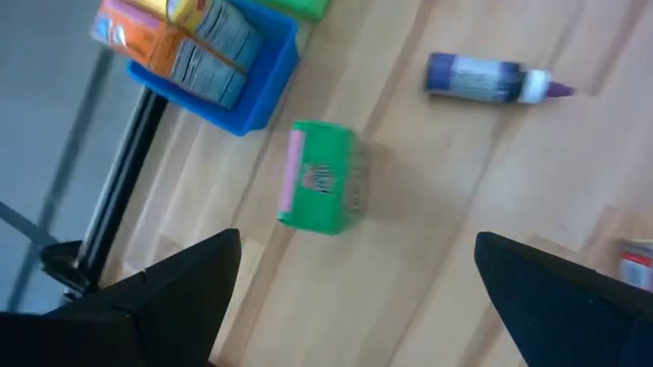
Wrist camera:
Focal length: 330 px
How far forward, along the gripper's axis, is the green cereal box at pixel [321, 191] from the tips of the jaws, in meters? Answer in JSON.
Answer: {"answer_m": 0.107}
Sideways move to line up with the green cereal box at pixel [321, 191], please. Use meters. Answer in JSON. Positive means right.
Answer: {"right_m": -0.015}
